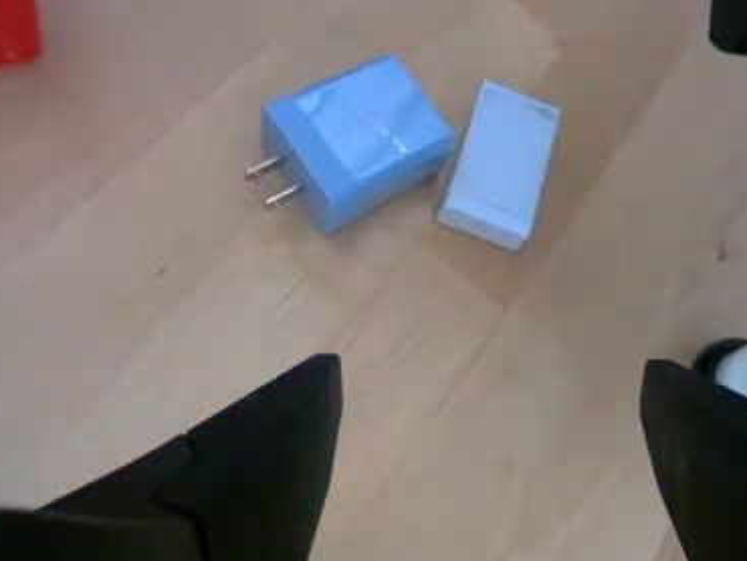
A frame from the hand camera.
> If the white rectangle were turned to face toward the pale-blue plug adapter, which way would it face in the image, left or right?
left
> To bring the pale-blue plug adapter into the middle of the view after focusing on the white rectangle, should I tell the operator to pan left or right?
left
